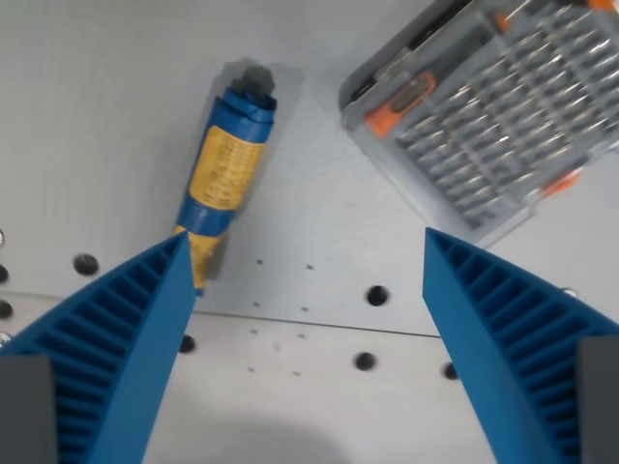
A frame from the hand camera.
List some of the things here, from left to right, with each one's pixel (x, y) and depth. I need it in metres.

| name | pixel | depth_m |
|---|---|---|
| blue and yellow tube | [239, 126] | 0.341 |
| orange handled screwdriver | [382, 120] | 0.356 |
| gray plastic toolbox | [499, 111] | 0.358 |

